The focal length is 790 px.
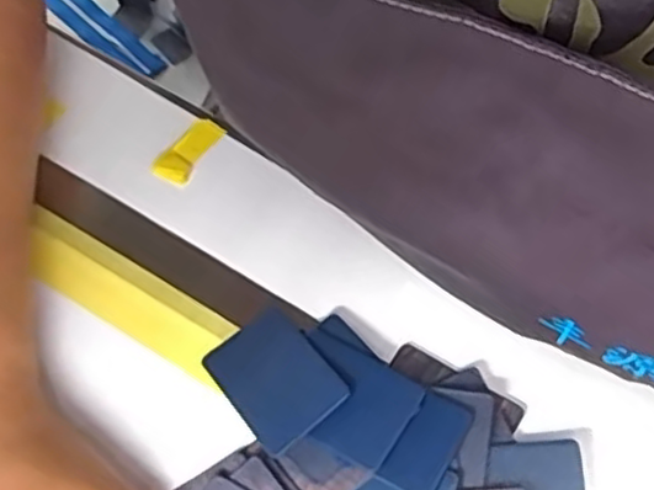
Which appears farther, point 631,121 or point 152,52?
point 152,52

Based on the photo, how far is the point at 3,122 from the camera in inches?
12.43

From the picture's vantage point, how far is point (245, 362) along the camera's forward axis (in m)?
0.305

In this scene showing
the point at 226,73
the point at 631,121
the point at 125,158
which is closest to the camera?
the point at 631,121

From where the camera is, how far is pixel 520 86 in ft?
0.621

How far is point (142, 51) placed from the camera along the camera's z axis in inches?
28.33

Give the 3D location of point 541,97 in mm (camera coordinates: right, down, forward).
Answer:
(53, -36, 189)

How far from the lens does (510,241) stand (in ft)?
0.731

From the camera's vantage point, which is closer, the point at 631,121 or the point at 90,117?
the point at 631,121

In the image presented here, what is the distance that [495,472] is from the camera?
0.278 meters

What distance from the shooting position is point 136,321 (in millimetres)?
316

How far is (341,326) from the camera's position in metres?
0.305

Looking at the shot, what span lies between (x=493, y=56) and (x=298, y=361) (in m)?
0.152

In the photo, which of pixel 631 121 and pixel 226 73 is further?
pixel 226 73

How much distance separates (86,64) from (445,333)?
0.661ft

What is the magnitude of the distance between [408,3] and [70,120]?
0.223 metres

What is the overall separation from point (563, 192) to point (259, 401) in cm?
14.2

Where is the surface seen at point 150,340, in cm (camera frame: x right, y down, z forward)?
(-6.4, 3.5, 31.2)

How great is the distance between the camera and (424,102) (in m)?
0.205

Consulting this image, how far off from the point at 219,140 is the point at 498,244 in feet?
0.541

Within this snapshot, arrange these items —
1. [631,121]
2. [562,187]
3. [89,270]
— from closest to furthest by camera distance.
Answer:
[631,121] < [562,187] < [89,270]

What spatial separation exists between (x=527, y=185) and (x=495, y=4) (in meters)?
0.049

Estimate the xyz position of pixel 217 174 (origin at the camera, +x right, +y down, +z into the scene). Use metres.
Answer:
(-0.046, -0.031, 0.350)
